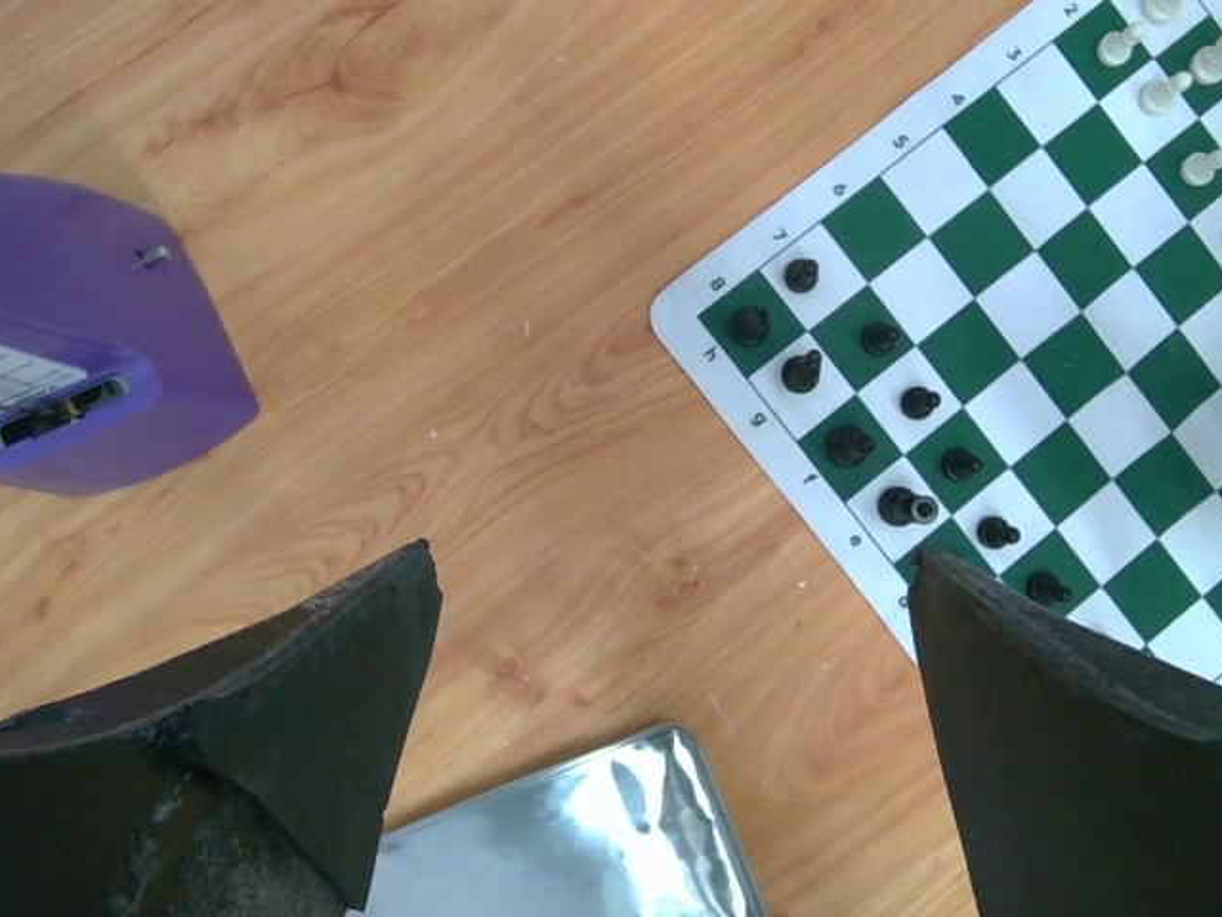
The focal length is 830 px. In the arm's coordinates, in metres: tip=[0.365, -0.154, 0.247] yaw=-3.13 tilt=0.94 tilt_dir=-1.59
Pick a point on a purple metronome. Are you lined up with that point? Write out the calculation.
Purple metronome: at (44, 352)
Going straight down, the gripper lands at: (652, 528)
Offset right in the picture ≈ -0.205 m
Offset up in the picture ≈ 0.059 m
Picture right, in the arm's axes = (cos(yaw), sin(yaw)) = (cos(-3.13), sin(-3.13)) = (-1.000, -0.012)
Picture up, in the arm's axes = (-sin(yaw), cos(yaw)) = (0.012, -1.000)
Move = offset right × picture right + offset up × picture up = -0.205 × (-1.000, -0.012) + 0.059 × (0.012, -1.000) = (0.206, -0.057) m
Goal = tip + move = (0.365, -0.154) + (0.206, -0.057) = (0.571, -0.211) m
Distance to move = √(0.206² + (-0.057)²) = 0.214 m
Lined up (within 0.02 m)? 0.214 ≥ 0.02, so no
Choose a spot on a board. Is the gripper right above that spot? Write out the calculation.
Board: at (1007, 230)
Going straight down, the gripper lands at: (652, 528)
Offset right in the picture ≈ 0.169 m
Offset up in the picture ≈ 0.145 m
Picture right, in the arm's axes = (cos(yaw), sin(yaw)) = (cos(-3.13), sin(-3.13)) = (-1.000, -0.012)
Picture up, in the arm's axes = (-sin(yaw), cos(yaw)) = (0.012, -1.000)
Move = offset right × picture right + offset up × picture up = 0.169 × (-1.000, -0.012) + 0.145 × (0.012, -1.000) = (-0.167, -0.147) m
Goal = tip + move = (0.365, -0.154) + (-0.167, -0.147) = (0.198, -0.301) m
Distance to move = √((-0.167)² + (-0.147)²) = 0.222 m
Lined up (within 0.02 m)? 0.222 ≥ 0.02, so no
